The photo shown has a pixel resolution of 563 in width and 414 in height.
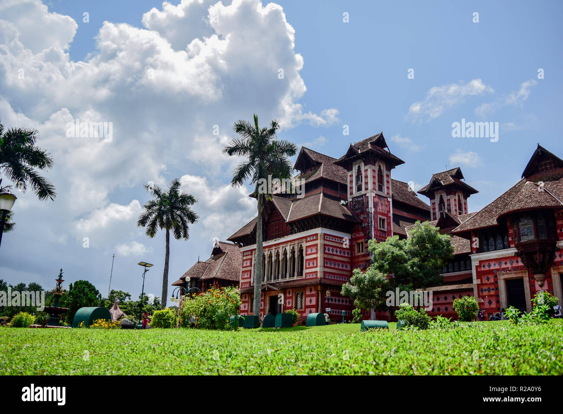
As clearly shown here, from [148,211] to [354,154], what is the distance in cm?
2315

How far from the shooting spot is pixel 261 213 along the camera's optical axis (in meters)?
34.2

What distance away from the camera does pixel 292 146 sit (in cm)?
3591

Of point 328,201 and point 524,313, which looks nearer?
point 524,313

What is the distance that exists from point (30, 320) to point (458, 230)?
33014mm

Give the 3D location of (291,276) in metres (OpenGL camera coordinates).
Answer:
(0.93, -6.65, -40.78)

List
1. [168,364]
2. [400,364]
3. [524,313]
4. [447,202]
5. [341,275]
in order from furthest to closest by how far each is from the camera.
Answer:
[447,202] > [341,275] > [524,313] > [168,364] > [400,364]

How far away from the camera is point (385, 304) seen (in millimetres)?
32438

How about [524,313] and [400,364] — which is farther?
[524,313]

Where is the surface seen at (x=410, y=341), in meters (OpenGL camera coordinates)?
(3.16, -3.30, -10.45)

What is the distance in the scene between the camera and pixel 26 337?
57.7 ft

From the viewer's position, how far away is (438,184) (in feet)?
155

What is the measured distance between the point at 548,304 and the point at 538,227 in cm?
968

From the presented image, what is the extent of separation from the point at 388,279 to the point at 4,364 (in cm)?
2728

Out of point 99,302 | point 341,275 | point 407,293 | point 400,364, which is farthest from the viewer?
point 99,302

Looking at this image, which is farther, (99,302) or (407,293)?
(99,302)

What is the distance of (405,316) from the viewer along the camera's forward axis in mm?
18734

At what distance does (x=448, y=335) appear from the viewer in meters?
11.0

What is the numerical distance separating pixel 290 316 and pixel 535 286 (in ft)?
53.9

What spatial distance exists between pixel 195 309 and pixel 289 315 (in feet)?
27.6

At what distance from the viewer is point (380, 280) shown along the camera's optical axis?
103ft

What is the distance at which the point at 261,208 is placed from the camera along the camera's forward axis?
3459 cm

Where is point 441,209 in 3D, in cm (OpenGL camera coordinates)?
(1793, -32, -4775)
